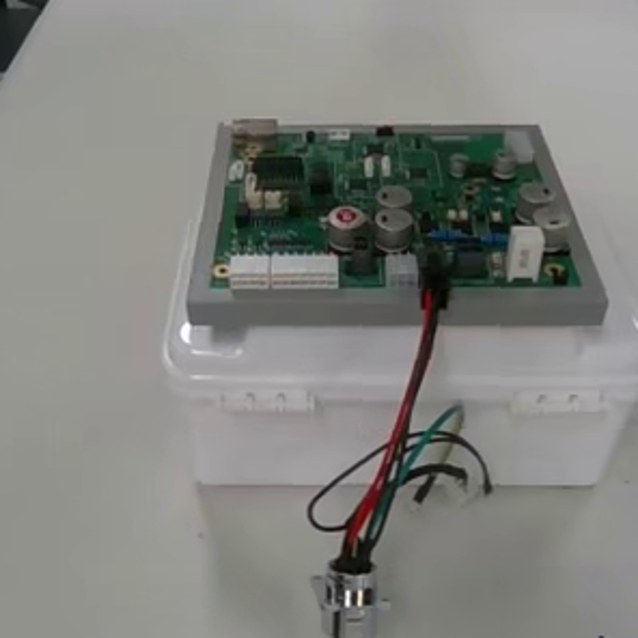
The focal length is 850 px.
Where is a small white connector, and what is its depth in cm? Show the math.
Pixel: (283, 270)
Opposite edges: (270, 270), (337, 270)
Apparent span = 337 − 270 = 67 px
Physical span ≈ 3.1 cm
Depth = focal length × physical span ÷ apparent span = 850 × 3.1 ÷ 67 = 39.3 cm
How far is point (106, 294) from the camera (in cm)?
63.2
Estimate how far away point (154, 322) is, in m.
0.61
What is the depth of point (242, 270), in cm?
40.1
